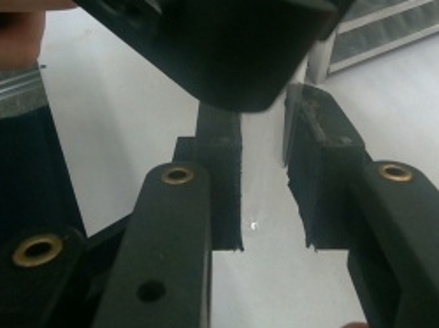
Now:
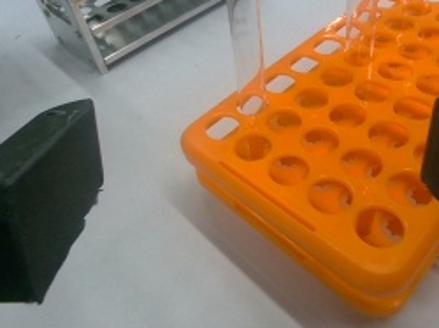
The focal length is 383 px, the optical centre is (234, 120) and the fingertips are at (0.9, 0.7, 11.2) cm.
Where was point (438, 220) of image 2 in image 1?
out of view
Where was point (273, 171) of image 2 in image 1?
out of view
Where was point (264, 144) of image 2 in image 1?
out of view
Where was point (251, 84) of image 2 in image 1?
out of view
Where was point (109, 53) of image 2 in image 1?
[340, 59]
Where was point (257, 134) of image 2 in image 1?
out of view
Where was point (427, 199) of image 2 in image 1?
out of view
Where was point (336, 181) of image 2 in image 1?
out of view
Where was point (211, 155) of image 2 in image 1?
out of view
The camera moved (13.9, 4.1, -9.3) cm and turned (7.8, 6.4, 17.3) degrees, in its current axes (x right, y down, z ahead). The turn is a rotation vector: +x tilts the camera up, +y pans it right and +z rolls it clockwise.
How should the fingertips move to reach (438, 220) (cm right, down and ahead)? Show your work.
Same point in image 1: out of view, so can't triangulate
Depth ≈ 14.3 cm
Right of the camera = (x - centre x) × depth / focal length = (438 - 234) × 14.3 / 383 = 7.6 cm
Down from the camera = (y - centre y) × depth / focal length = (220 - 120) × 14.3 / 383 = 3.7 cm
From the fingertips = (right, down, depth) - fingertips = (7.6, 3.7, 14.3) - (0.9, 0.7, 11.2) = (6.7, 3.0, 3.1) cm
Between the fingers? no
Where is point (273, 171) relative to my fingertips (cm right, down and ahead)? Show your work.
Same point in image 1: out of view, so can't triangulate
Depth ≈ 17.3 cm
Right of the camera = (x - centre x) × depth / focal length = (273 - 234) × 17.3 / 383 = 1.8 cm
Down from the camera = (y - centre y) × depth / focal length = (171 - 120) × 17.3 / 383 = 2.3 cm
From the fingertips = (right, down, depth) - fingertips = (1.8, 2.3, 17.3) - (0.9, 0.7, 11.2) = (0.9, 1.6, 6.1) cm
Between the fingers? no
